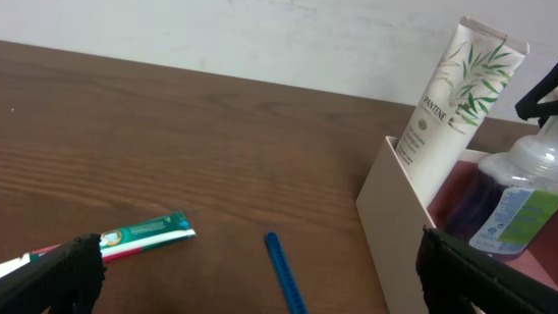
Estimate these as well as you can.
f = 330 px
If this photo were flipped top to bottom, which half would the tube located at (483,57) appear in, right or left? right
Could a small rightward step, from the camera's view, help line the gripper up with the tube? yes
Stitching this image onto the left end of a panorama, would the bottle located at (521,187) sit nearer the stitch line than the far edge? yes
